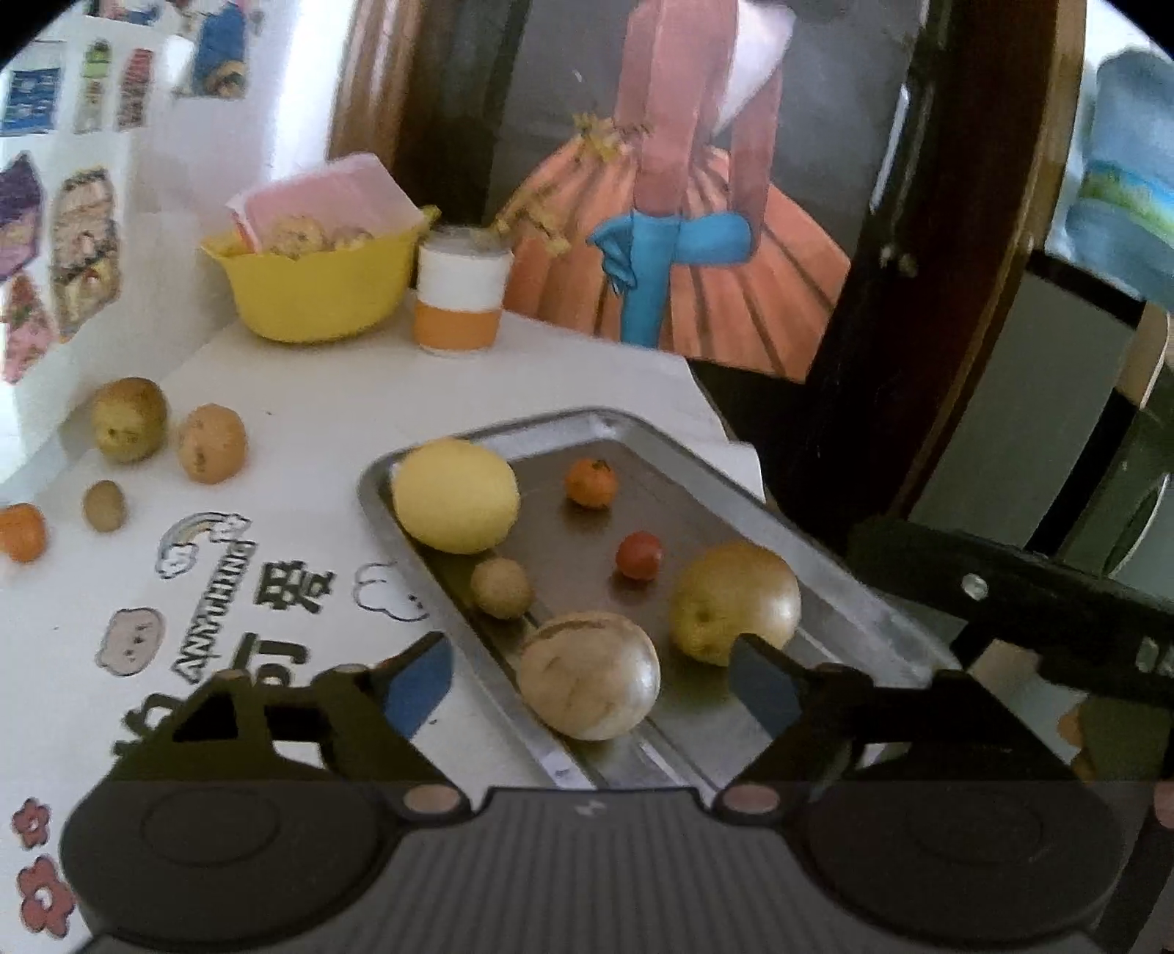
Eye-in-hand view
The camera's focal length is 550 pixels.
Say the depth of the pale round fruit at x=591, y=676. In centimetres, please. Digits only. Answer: 17.6
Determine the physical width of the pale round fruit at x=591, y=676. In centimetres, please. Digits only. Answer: 5.1
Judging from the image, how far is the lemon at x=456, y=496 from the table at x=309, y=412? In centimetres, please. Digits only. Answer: 18.2
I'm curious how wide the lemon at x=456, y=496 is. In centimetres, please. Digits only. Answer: 6.1
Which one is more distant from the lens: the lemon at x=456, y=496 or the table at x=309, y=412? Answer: table
